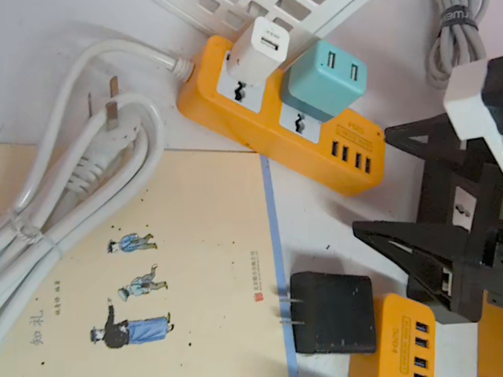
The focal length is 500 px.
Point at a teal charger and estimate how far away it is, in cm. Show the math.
Pixel: (323, 84)
Edge pixels: (291, 65), (357, 98)
Span in pixels = √((357 - 291)² + (98 - 65)²) = 74 px
Physical span ≈ 4.8 cm
Depth = focal length × physical span / span in pixels = 500 × 4.8 / 74 = 32.4 cm
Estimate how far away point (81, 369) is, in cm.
26.6
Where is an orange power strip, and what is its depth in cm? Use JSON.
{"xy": [392, 375], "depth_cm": 32.7}
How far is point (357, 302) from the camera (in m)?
0.335
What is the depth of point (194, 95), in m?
0.325
